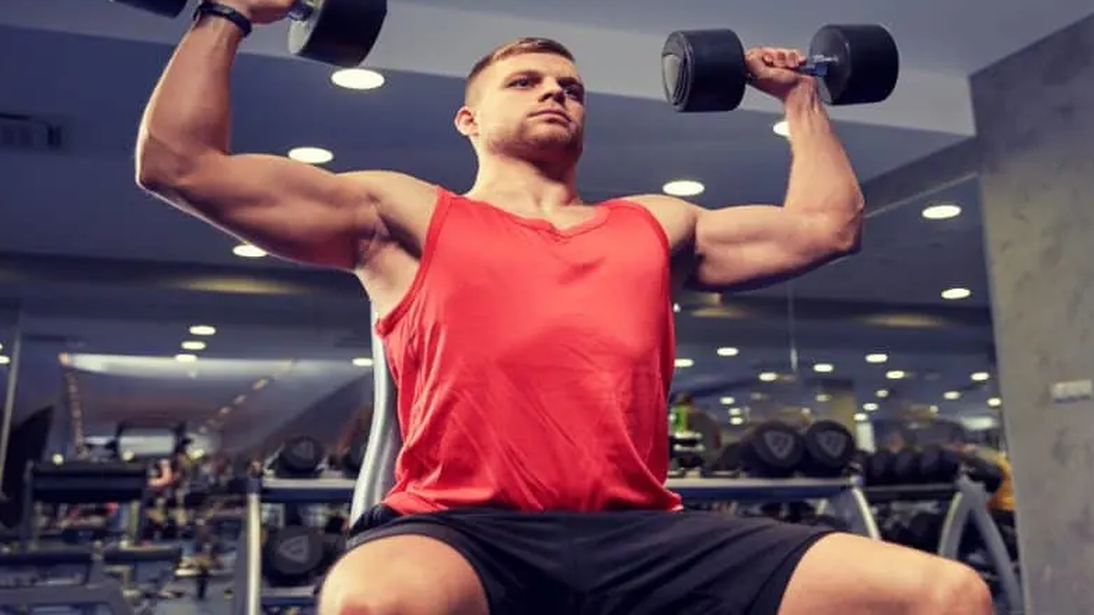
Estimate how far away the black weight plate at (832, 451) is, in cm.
394.9
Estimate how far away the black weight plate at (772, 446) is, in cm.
386.3
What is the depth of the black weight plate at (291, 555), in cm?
352.5
